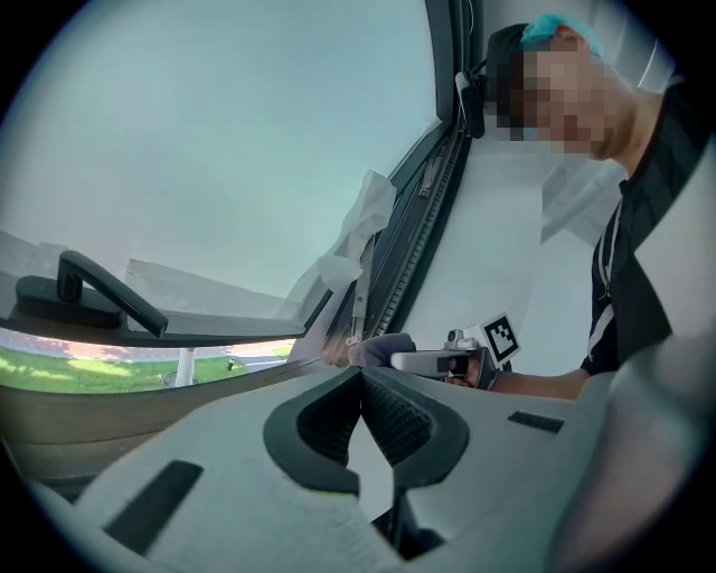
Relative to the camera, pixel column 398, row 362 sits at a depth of 0.201 metres.
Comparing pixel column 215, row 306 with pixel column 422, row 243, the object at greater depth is pixel column 422, row 243.
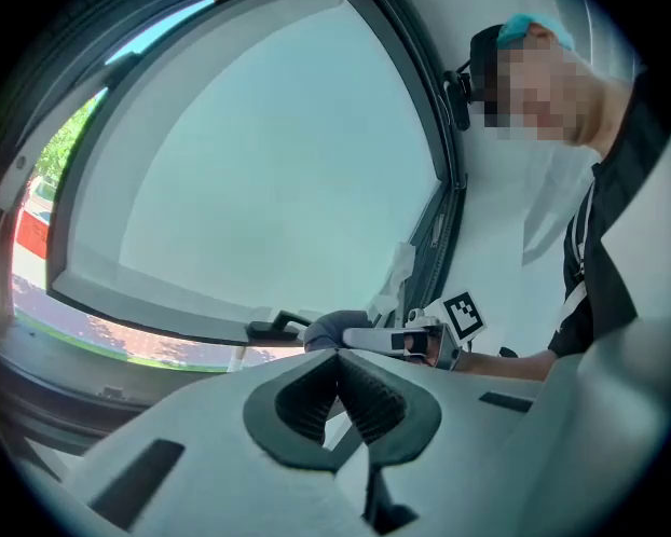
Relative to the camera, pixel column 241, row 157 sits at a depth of 0.192 metres.
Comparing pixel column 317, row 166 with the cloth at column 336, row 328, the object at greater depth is pixel column 317, row 166.
